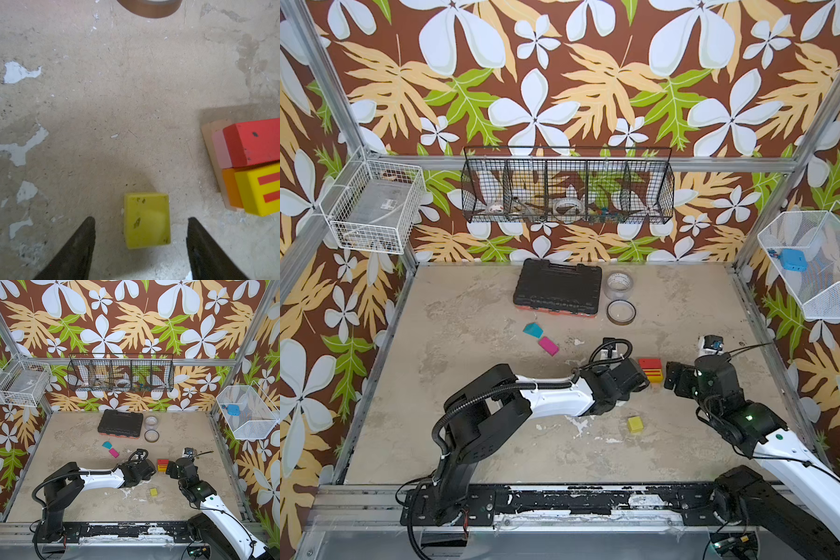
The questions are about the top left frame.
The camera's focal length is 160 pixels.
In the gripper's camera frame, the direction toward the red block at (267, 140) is up.
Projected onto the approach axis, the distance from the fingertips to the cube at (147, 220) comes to 0.9 cm.
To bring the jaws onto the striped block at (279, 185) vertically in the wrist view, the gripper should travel 1.1 cm up.
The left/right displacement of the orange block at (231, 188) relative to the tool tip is 7.4 cm right.
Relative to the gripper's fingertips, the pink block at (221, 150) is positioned 6.9 cm right, 2.0 cm up and 5.2 cm forward.
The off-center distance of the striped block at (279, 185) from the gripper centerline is 9.7 cm right.
